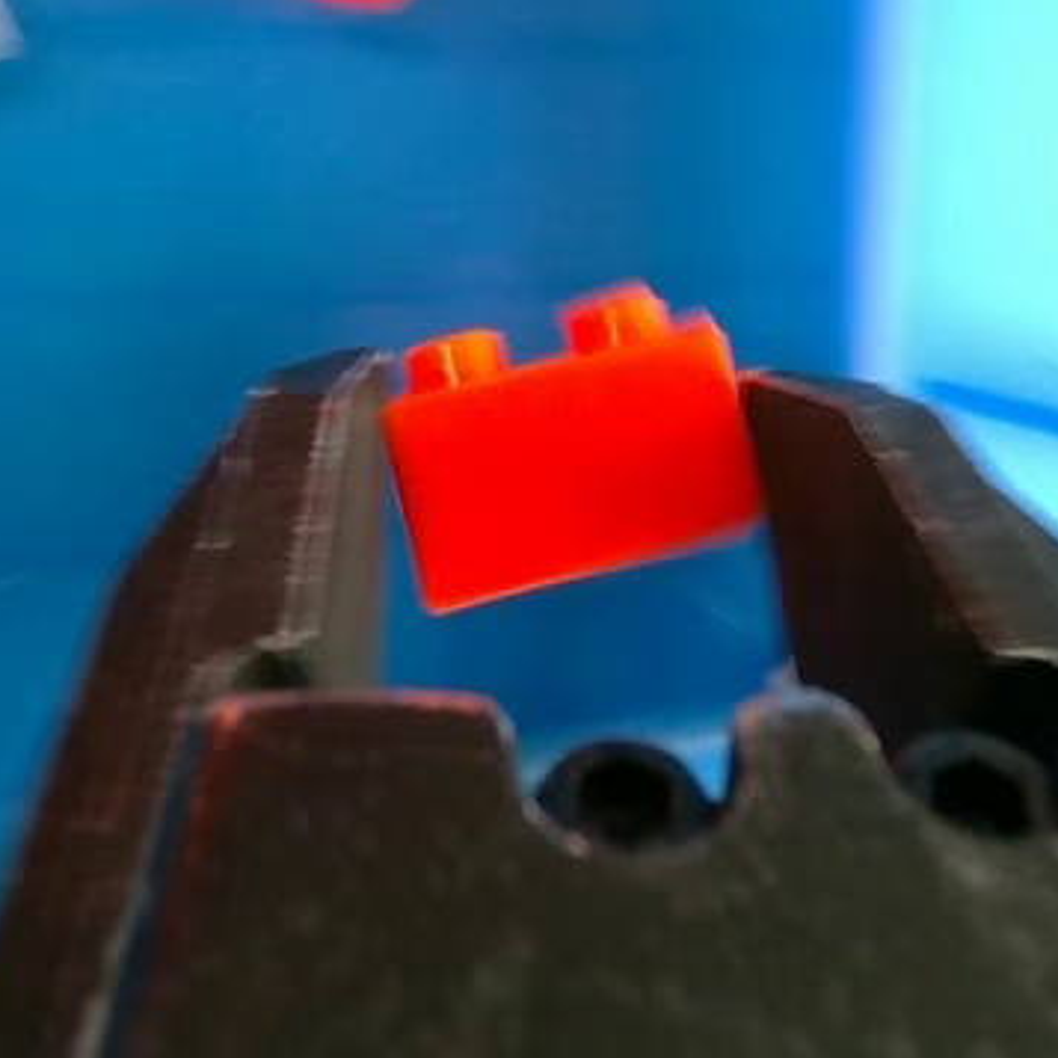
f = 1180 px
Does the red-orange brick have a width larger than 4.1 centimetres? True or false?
False

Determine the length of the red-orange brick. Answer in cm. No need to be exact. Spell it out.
Three centimetres

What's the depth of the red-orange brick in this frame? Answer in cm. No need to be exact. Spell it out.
Eleven centimetres

